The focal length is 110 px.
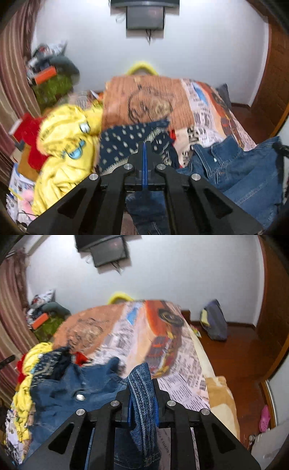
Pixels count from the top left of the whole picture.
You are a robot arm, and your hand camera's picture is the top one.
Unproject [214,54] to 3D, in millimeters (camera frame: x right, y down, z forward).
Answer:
(877, -781, 1017)

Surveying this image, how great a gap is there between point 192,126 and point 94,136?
0.370m

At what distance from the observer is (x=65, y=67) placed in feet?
3.173

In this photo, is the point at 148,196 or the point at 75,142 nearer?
the point at 148,196

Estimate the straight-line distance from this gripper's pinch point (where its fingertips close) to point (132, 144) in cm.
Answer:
15.0

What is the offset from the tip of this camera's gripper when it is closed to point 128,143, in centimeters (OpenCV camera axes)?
(-4.0, 3.2, 14.3)

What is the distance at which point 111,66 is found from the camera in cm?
118.9

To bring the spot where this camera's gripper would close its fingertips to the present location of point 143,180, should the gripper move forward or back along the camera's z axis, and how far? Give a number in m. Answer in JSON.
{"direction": "back", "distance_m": 0.061}

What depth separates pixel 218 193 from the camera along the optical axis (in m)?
0.043

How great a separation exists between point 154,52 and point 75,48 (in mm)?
985

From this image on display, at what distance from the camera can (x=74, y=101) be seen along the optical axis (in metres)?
0.715

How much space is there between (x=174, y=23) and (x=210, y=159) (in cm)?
127.1

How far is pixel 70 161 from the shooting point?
0.830 ft

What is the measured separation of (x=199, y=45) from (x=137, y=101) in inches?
44.84

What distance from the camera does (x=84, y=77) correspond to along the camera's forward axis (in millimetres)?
1258

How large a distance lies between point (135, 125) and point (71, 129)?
8.79 inches

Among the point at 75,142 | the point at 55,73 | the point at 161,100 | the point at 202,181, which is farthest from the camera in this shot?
the point at 55,73

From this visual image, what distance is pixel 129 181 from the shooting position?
0.067 m

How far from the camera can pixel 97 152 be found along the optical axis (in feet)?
1.154

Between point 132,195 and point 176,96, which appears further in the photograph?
point 176,96

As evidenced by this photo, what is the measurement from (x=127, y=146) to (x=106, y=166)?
7.4 centimetres

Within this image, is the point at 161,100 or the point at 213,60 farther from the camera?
the point at 213,60

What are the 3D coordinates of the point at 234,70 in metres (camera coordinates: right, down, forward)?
(1.298, -0.666, 1.106)

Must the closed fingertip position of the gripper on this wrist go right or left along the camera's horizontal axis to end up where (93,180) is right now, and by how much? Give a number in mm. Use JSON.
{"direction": "left", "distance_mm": 33}

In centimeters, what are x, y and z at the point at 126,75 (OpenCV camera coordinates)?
(-22.8, -50.2, 126.4)

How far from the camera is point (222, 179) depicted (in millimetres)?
212

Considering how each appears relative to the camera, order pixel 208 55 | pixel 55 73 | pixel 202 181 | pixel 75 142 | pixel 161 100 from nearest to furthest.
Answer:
1. pixel 202 181
2. pixel 75 142
3. pixel 161 100
4. pixel 55 73
5. pixel 208 55
